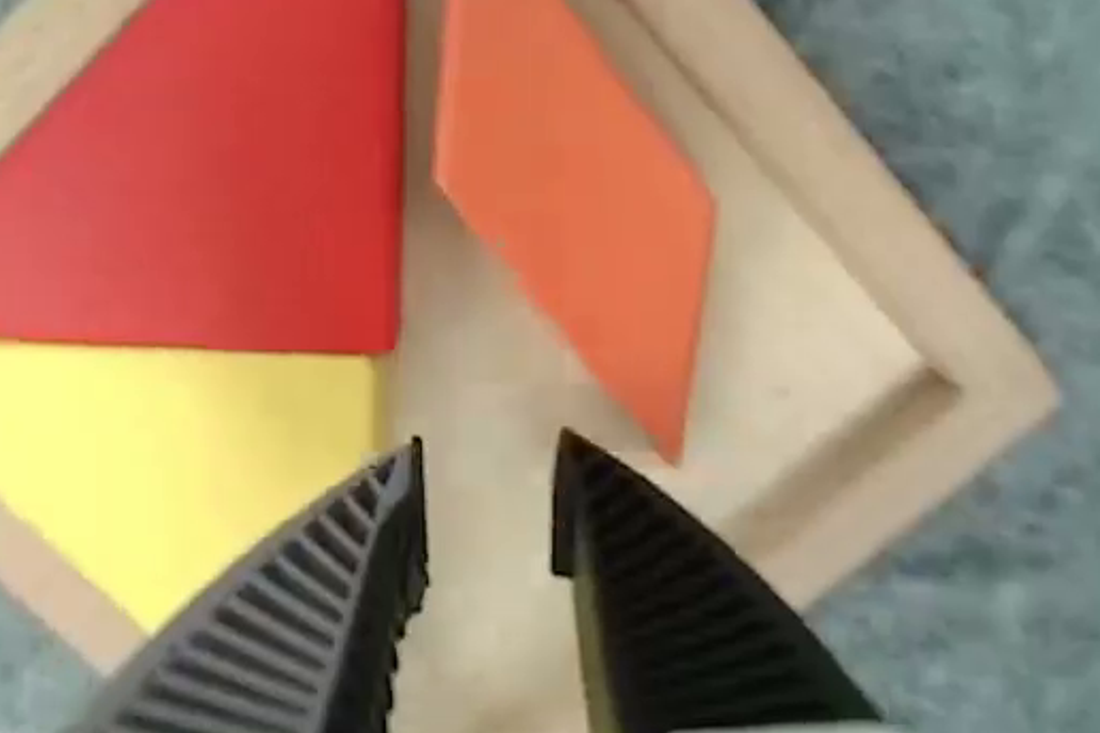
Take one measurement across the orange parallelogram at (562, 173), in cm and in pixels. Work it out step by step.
Physical size ≈ 2.7 cm
Edges: (480, 237), (646, 109)
Size in the image = √((646 − 480)² + (237 − 109)²) = 210 px
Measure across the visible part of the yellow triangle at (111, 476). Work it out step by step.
Physical size ≈ 3.5 cm
Edges: (107, 596), (116, 349)
Size in the image = √((116 − 107)² + (596 − 349)²) = 247 px
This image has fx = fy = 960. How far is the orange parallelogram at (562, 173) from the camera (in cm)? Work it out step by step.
Depth = focal length × physical size / size in the image = 960 × 2.7 / 210 = 12.3 cm
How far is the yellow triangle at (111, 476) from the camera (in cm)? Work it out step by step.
Depth = focal length × physical size / size in the image = 960 × 3.5 / 247 = 13.6 cm
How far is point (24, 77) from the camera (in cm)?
12.2
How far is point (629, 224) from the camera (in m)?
0.124
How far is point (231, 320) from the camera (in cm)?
12.5
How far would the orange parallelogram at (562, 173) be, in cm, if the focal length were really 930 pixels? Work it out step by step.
Depth = focal length × physical size / size in the image = 930 × 2.7 / 210 = 12.0 cm
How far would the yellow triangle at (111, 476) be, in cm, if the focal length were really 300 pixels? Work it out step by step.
Depth = focal length × physical size / size in the image = 300 × 3.5 / 247 = 4.3 cm
